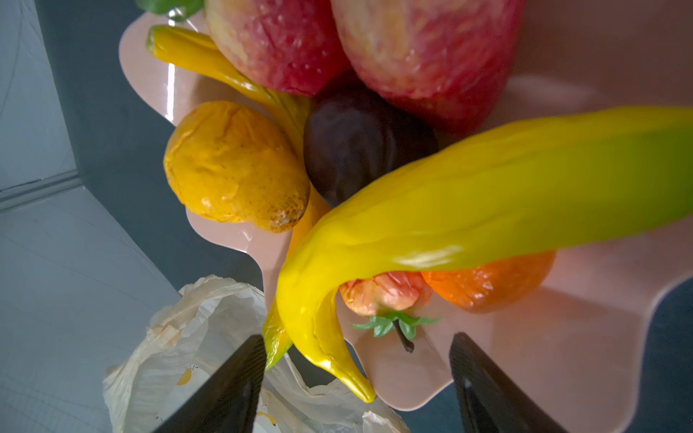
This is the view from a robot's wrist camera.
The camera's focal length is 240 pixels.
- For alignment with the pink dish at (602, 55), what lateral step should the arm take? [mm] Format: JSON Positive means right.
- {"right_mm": 67}
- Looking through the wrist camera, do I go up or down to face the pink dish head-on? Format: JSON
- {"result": "up"}
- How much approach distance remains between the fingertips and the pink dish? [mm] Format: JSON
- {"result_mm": 13}
